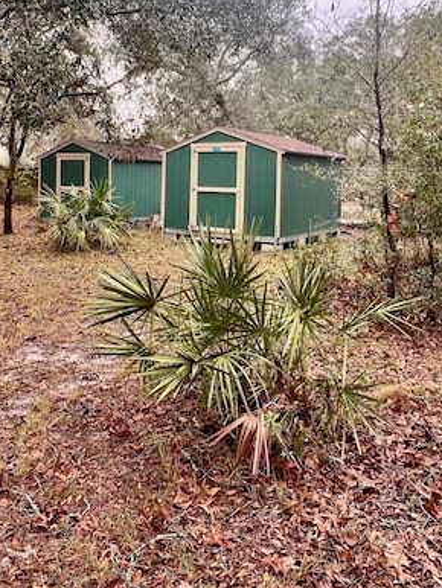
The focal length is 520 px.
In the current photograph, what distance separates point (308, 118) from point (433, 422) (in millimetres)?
11338

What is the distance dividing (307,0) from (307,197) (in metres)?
5.55

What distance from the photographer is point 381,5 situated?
5110 millimetres

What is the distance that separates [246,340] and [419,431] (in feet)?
4.20

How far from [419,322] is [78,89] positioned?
679 cm

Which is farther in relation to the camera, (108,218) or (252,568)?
(108,218)

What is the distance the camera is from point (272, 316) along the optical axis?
330 cm

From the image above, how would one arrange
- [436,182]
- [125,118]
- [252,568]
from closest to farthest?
[252,568] → [436,182] → [125,118]

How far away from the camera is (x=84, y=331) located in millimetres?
5399

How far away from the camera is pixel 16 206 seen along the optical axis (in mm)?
18025

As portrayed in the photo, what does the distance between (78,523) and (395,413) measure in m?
2.15

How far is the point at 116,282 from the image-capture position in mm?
3362

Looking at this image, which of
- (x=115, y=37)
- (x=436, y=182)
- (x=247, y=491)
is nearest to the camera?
(x=247, y=491)

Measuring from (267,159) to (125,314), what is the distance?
7696mm

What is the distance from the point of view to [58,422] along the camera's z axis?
3.61 metres

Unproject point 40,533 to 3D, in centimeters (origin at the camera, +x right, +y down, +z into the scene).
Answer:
(-86, 108, 263)

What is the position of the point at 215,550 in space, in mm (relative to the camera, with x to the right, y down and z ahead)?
(-42, 1101, 2603)

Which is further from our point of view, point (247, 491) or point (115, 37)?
point (115, 37)

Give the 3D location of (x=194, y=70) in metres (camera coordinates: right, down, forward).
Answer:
(-0.59, -4.93, 10.63)

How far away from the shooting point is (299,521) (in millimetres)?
2794

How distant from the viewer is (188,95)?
576 inches

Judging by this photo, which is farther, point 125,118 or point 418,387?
point 125,118

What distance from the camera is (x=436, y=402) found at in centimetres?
397
